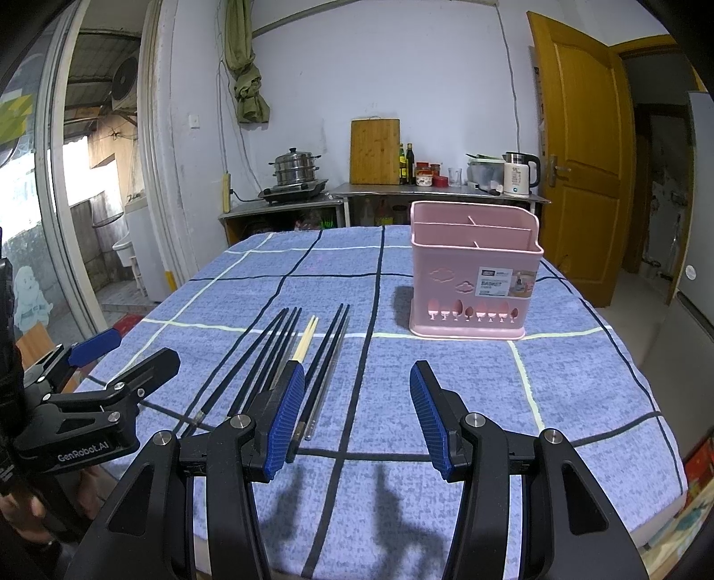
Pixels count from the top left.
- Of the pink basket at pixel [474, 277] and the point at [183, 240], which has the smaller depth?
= pink basket at pixel [474, 277]
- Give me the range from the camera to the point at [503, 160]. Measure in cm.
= 122.3
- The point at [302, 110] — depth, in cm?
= 149.8
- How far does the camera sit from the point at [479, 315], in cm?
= 28.9
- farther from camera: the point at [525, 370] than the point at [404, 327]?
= nope
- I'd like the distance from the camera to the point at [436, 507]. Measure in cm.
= 14.0
